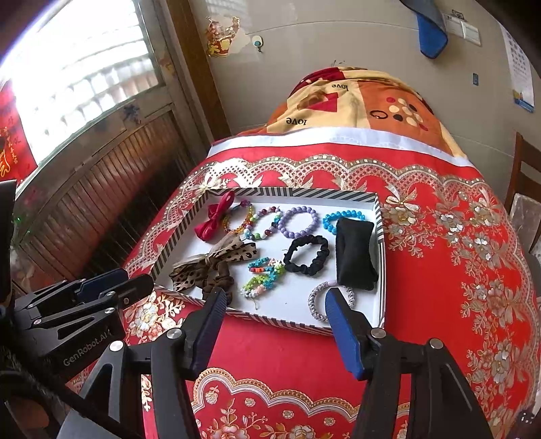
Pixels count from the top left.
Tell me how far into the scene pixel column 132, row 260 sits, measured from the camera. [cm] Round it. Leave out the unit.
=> 37
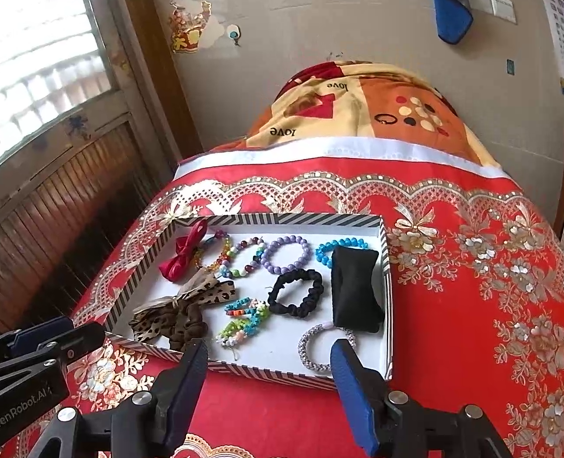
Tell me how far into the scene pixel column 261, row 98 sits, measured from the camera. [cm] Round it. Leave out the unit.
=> 76
